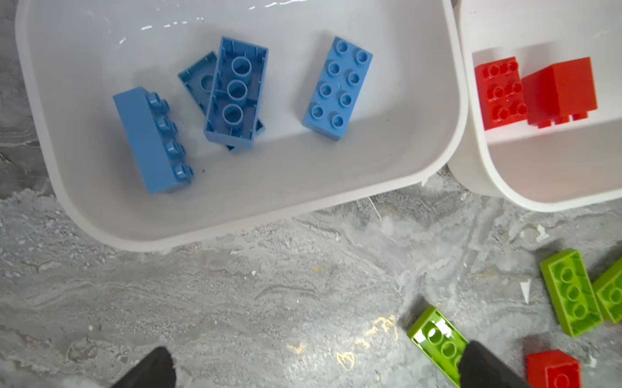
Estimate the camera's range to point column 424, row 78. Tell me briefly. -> The depth of point column 424, row 78 is 20.3cm.
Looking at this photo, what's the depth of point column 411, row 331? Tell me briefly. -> Point column 411, row 331 lies at roughly 23.3cm from the camera.
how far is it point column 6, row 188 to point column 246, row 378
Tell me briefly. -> Point column 6, row 188 and point column 246, row 378 sit about 21.9cm from each other.
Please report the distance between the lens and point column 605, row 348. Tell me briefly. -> The camera sees point column 605, row 348 at a depth of 26.1cm.
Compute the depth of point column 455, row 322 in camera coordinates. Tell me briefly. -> The estimated depth of point column 455, row 322 from the camera is 24.7cm.
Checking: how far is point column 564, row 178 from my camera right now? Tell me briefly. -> The camera sees point column 564, row 178 at a depth of 21.7cm.
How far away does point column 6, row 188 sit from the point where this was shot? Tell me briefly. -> Measured from the camera, point column 6, row 188 is 21.5cm away.
